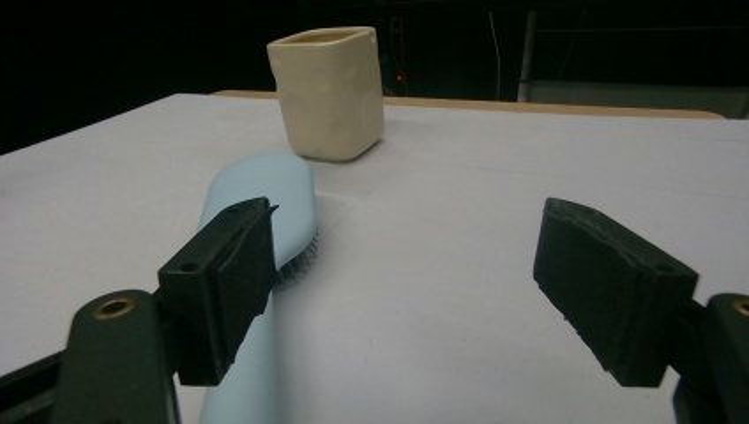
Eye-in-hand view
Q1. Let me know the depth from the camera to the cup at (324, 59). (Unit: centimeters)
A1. 30.8

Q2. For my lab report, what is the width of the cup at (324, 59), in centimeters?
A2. 9.3

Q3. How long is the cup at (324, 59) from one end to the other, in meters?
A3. 0.130

